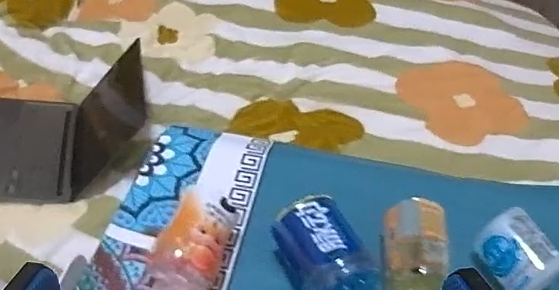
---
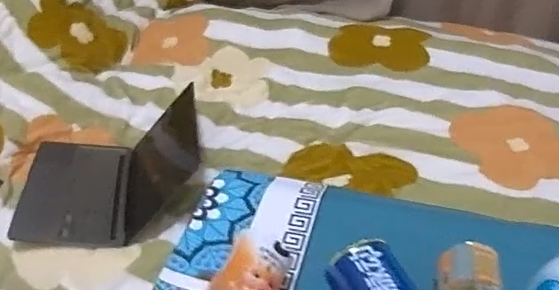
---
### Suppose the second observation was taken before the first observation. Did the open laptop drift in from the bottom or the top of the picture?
The bottom.

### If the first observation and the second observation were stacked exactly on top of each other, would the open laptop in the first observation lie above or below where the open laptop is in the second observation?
Above.

